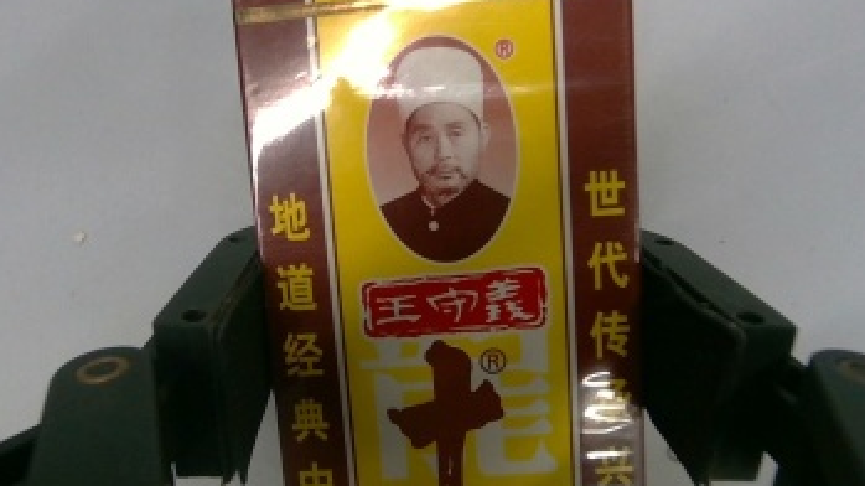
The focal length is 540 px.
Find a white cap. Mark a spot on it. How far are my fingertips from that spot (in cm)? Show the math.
Where the fingertips would meet: at (433, 266), depth ≈ 11.4 cm
White cap: at (439, 70), depth ≈ 7.3 cm
Forward = object depth − fingertip depth = 7.3 − 11.4 = -4.1 cm
Right of the fingertips ≈ -0.2 cm
Down from the fingertips ≈ -2.9 cm
Distance = √(forward² + right² + down²) = √((-4.1)² + (-0.2)² + (-2.9)²) = 5.0 cm
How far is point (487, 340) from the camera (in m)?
0.079
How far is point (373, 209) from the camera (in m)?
0.077
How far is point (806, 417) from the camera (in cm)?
6.2
